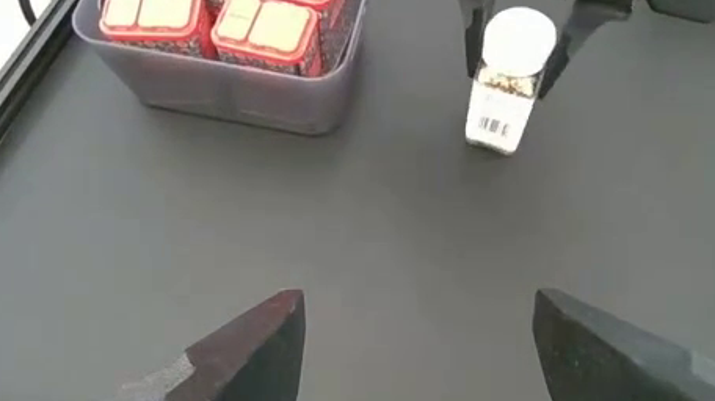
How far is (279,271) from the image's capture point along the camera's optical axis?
1.209 ft

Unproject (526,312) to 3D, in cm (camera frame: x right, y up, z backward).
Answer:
(12.0, -8.0, -35.5)

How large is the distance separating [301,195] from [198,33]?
0.135 metres

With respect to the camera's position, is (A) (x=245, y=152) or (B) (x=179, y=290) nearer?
(B) (x=179, y=290)

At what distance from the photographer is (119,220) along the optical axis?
0.386 m

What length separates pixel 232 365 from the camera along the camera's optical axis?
71 millimetres

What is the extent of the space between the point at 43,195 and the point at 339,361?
0.857 ft

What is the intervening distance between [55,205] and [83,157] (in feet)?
0.145

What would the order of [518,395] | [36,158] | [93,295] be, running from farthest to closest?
[36,158]
[93,295]
[518,395]

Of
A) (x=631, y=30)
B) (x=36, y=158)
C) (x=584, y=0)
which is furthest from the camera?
(x=631, y=30)

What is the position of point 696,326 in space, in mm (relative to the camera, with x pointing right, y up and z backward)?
(243, -90, -351)

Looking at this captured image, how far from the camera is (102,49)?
361 mm

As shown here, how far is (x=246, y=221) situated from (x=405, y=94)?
0.557ft

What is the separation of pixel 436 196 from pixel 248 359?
0.331m

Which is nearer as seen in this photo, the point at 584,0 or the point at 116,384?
the point at 584,0

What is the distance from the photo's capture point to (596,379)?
77 mm

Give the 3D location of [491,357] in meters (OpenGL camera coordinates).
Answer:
(0.092, -0.109, -0.342)

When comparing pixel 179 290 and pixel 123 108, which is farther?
pixel 123 108

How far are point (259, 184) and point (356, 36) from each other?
13.2 cm

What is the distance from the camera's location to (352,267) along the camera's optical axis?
370 mm

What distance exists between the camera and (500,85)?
1.085ft

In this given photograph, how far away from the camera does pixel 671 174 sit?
1.323 feet

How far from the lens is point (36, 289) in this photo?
0.363 metres
